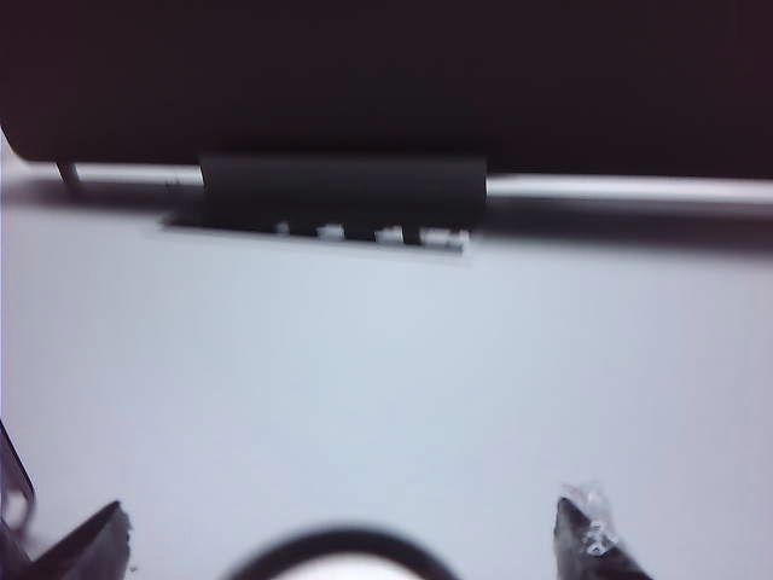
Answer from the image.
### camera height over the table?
23.8 cm

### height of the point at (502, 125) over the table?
8.4 cm

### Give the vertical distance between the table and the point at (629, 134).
7.3 cm

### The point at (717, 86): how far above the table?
11.3 cm

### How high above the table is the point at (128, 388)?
0.0 cm

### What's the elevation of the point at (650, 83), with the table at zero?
11.7 cm

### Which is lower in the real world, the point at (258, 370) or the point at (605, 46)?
The point at (258, 370)

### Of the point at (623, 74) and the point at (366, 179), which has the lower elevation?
The point at (366, 179)

